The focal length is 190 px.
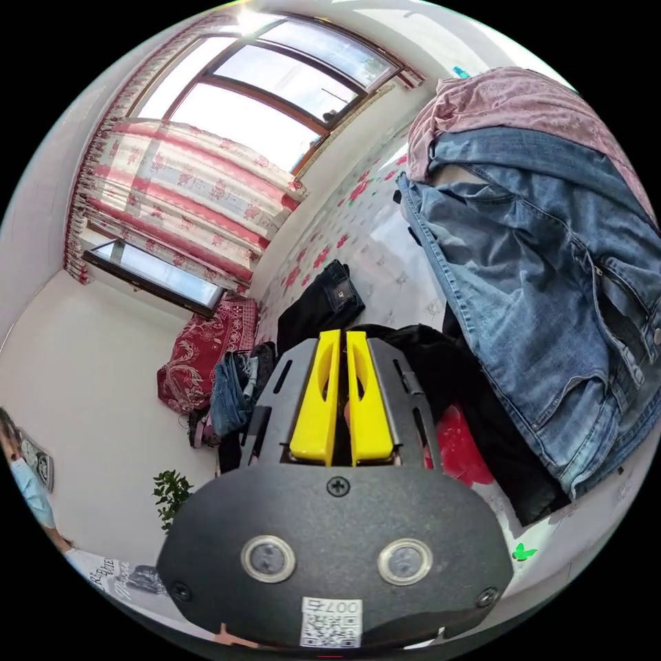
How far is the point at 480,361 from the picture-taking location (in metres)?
0.231

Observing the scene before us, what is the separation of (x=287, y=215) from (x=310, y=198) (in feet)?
0.815

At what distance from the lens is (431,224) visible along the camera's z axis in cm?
39.0

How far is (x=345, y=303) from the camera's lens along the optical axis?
550 mm

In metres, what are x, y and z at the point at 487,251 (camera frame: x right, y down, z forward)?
(0.297, -0.163, 0.274)

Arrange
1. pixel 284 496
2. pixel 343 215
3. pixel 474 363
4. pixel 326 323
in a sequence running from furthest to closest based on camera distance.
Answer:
1. pixel 343 215
2. pixel 326 323
3. pixel 474 363
4. pixel 284 496

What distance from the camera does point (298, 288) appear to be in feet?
3.855

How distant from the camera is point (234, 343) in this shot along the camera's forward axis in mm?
1458

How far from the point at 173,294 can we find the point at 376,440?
1.846 meters

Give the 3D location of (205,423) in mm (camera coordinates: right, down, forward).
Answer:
(-878, 597, 1105)

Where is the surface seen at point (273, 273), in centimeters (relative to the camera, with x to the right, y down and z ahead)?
(-53.8, -60.2, 169.9)

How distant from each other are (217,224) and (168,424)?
1.671 metres

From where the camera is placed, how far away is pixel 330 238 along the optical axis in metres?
1.075

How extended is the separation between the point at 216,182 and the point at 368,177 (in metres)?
1.157

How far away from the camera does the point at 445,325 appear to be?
0.322m

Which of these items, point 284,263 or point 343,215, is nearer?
point 343,215

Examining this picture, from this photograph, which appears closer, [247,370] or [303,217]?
[247,370]

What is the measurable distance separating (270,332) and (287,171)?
4.523ft

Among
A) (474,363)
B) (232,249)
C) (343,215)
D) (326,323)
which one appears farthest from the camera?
(232,249)

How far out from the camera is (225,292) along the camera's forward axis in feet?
5.783

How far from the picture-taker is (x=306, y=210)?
142.2cm

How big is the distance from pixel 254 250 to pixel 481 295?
1.658m

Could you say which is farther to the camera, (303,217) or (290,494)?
(303,217)
